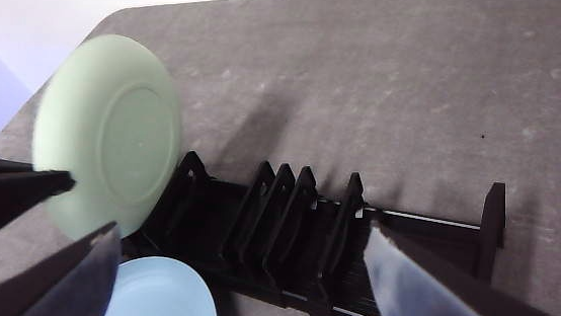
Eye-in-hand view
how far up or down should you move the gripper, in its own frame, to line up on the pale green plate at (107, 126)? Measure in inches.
The TCP, moving up or down in the end effector's frame to center on the pale green plate at (107, 126), needs to go 2.1 inches down.

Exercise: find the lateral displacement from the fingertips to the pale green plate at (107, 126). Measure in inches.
For the pale green plate at (107, 126): 4.6 inches to the left.

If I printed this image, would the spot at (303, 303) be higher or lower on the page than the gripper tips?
The spot at (303, 303) is lower in the image.

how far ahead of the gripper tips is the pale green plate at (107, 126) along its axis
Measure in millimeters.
256 millimeters forward.

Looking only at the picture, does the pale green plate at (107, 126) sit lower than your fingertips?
No.

